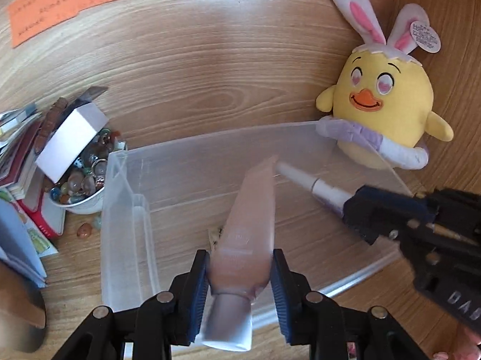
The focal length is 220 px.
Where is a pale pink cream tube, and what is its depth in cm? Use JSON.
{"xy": [239, 267], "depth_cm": 9.8}
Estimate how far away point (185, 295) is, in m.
0.080
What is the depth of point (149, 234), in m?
0.208
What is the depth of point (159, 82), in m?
0.217
